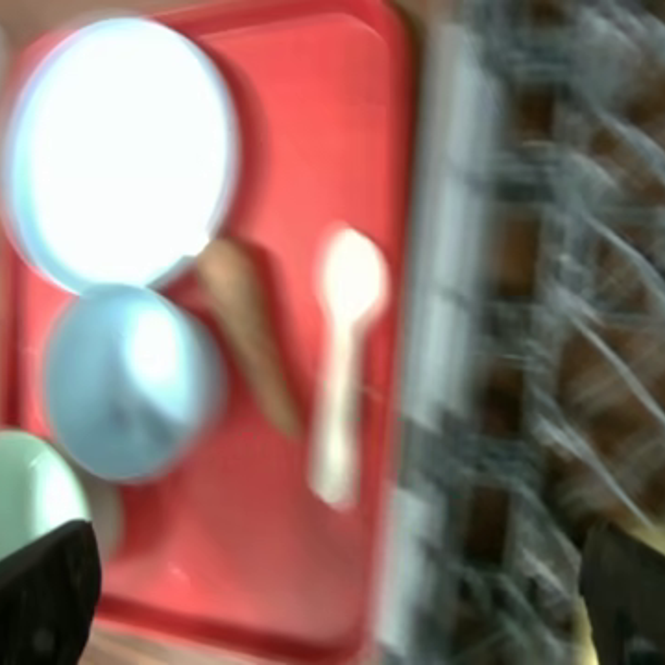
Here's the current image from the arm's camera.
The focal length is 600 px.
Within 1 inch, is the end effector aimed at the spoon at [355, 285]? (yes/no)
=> No.
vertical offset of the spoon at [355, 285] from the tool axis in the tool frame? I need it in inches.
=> down: 2
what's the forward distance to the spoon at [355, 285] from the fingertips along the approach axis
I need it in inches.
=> 10
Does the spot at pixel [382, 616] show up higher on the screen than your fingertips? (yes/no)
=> No.
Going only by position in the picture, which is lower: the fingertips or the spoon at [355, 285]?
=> The fingertips.
